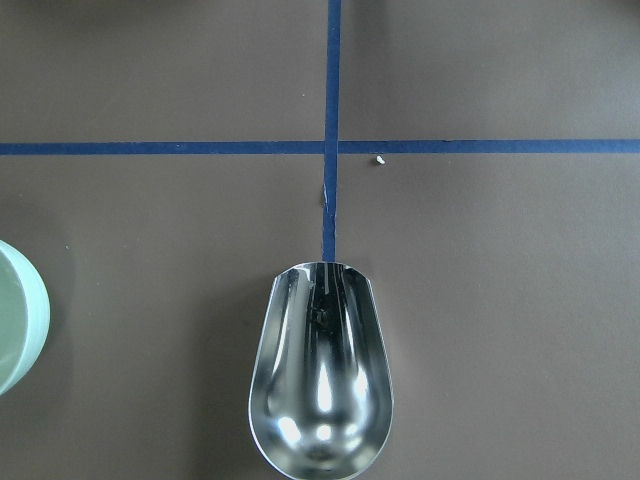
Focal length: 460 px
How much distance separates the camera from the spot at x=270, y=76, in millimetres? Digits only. 368
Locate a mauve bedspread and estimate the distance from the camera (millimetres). Not in view.
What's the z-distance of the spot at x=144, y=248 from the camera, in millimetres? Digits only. 370
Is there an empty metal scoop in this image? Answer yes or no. Yes.
